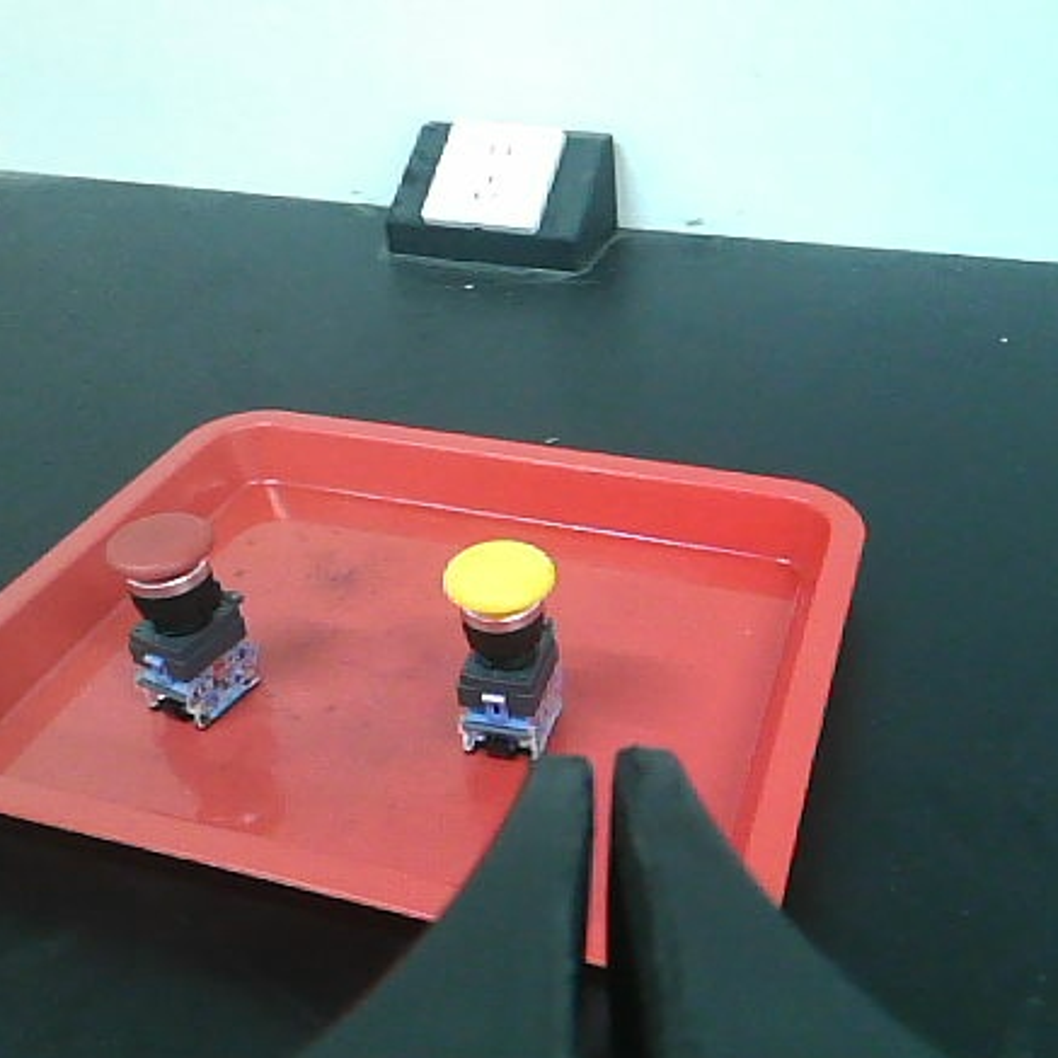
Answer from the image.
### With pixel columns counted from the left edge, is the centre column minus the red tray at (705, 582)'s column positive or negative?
negative

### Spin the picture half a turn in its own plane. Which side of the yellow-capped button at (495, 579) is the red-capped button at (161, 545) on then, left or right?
right

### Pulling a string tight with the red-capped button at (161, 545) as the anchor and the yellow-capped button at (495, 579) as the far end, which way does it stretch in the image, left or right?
right

